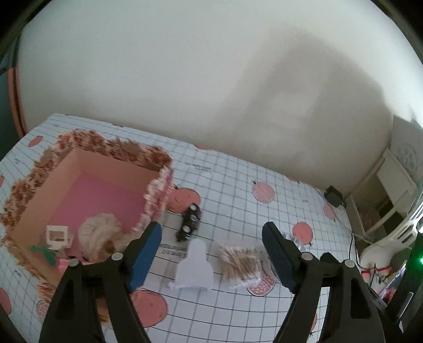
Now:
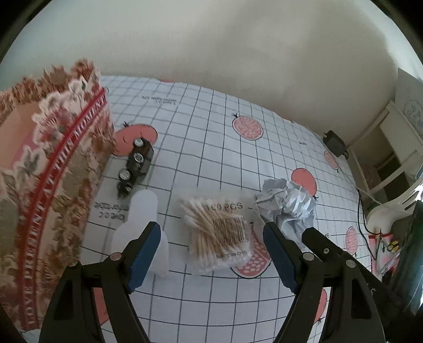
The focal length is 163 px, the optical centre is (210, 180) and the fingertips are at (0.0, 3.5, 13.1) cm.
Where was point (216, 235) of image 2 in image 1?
[240, 267]
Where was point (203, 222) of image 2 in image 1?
[233, 260]
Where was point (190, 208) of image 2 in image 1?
[226, 251]
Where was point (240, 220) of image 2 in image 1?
[255, 259]
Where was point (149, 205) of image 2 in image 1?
[201, 248]
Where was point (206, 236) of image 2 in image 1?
[234, 268]
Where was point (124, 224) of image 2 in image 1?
[185, 260]
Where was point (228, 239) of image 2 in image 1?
[247, 270]
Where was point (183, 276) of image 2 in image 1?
[217, 292]
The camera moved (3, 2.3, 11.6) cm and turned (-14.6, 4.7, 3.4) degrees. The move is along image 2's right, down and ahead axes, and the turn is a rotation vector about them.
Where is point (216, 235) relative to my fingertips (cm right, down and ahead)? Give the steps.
Same point in image 1: (240, 267)
Lens distortion: too large to triangulate
Depth by eye: about 14.9 cm
Right of the camera: about 0.5 cm
Down from the camera: about 5.3 cm
From the fingertips = (right, down, depth) - fingertips = (0.5, 5.3, 14.9) - (0.0, 3.5, 13.1) = (0.5, 1.8, 1.8) cm
Between the fingers? no
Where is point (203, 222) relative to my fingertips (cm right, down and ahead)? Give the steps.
Same point in image 1: (233, 260)
Lens distortion: too large to triangulate
Depth by eye: about 15.5 cm
Right of the camera: about -0.8 cm
Down from the camera: about 4.1 cm
From the fingertips = (right, down, depth) - fingertips = (-0.8, 4.1, 15.5) - (0.0, 3.5, 13.1) = (-0.8, 0.6, 2.4) cm
Between the fingers? no
